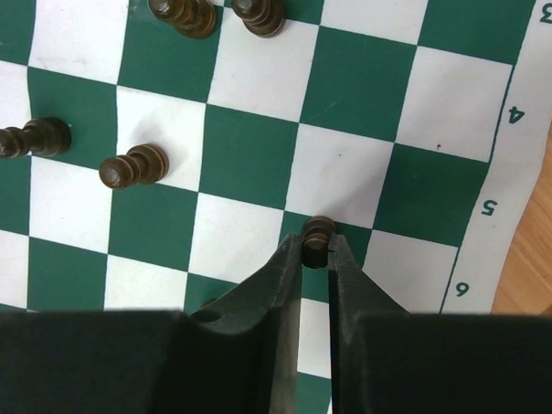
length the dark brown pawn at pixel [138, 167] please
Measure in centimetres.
2.6 cm
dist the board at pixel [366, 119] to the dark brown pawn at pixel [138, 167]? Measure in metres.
0.088 m
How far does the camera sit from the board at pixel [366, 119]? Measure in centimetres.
15.1 cm
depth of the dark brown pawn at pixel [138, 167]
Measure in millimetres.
145 mm
